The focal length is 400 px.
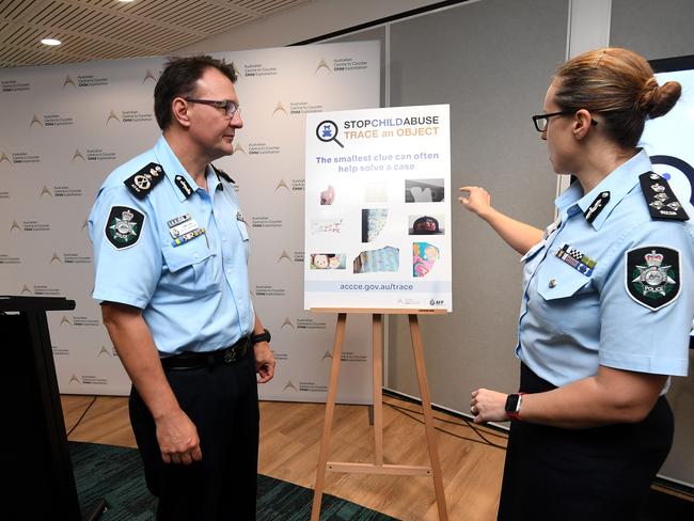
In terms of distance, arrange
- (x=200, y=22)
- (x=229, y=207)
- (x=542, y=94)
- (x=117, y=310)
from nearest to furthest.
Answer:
(x=117, y=310) < (x=229, y=207) < (x=542, y=94) < (x=200, y=22)

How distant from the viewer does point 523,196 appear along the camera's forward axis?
2307 millimetres

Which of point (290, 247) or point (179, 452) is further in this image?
point (290, 247)

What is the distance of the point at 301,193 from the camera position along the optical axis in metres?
2.77

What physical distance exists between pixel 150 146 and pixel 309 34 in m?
1.47

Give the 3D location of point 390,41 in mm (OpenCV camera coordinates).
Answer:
(294, -1493, 2727)

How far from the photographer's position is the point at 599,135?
0.87 metres

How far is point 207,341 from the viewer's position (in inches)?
46.3

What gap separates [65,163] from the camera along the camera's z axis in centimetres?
293

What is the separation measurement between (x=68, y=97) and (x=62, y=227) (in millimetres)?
941

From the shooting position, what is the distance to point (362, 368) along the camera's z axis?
2834 mm

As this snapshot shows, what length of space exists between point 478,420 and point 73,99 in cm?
334

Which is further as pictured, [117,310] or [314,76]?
[314,76]

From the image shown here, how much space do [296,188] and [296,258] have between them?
491mm

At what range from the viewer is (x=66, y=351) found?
3.09 meters

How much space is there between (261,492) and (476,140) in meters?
2.29

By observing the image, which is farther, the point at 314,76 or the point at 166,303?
the point at 314,76

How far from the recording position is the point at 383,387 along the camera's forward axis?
3053 mm

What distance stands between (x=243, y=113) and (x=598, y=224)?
2474mm

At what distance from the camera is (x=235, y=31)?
11.4ft

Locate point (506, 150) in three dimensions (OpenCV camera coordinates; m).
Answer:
(0.93, -0.65, 2.34)

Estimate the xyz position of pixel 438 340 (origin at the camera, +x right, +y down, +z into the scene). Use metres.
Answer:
(0.62, 0.54, 2.74)

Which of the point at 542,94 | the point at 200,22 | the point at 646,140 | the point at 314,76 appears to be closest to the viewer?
the point at 646,140
